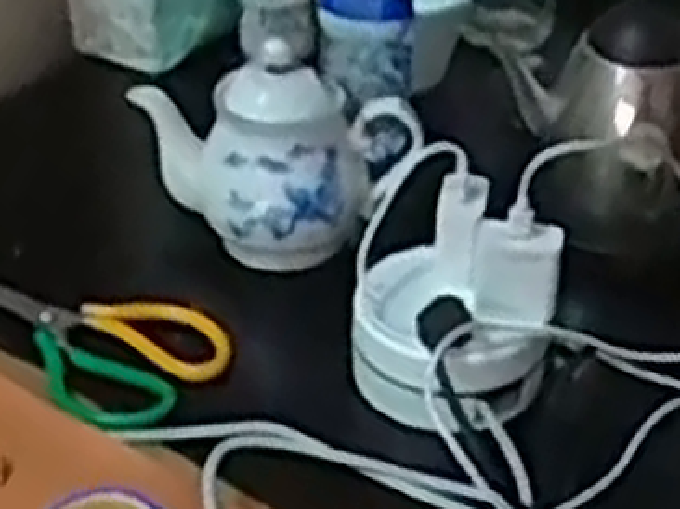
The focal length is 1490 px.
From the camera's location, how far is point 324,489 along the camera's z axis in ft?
2.92

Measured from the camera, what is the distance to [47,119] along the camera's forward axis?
1.40 m

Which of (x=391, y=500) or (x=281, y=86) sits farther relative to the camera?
(x=281, y=86)

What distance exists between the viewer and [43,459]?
34.11 inches

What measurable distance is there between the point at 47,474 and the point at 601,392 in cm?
37.7

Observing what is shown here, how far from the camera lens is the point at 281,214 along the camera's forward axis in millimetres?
1048

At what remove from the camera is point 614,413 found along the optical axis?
101.5 centimetres

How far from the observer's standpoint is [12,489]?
2.756ft

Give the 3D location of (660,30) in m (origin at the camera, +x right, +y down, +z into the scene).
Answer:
(0.242, -0.170, 1.116)

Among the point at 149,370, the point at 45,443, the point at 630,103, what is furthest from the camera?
the point at 630,103

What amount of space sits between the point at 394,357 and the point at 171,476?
15.7 cm

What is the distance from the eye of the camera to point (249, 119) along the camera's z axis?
3.473ft

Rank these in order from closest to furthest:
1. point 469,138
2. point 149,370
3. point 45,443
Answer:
point 45,443 < point 149,370 < point 469,138

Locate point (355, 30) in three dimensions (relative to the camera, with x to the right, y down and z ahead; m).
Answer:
(0.013, -0.178, 1.197)

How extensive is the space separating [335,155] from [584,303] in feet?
0.68

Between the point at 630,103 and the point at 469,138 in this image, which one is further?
the point at 469,138

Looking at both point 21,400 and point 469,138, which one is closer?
point 21,400

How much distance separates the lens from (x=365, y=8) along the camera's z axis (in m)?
1.18

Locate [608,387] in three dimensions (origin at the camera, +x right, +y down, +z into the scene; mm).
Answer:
(183, 90, 1000)

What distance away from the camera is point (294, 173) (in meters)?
1.05

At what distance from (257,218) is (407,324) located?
18.1cm

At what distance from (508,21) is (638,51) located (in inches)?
15.28

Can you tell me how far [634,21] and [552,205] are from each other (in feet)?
0.48
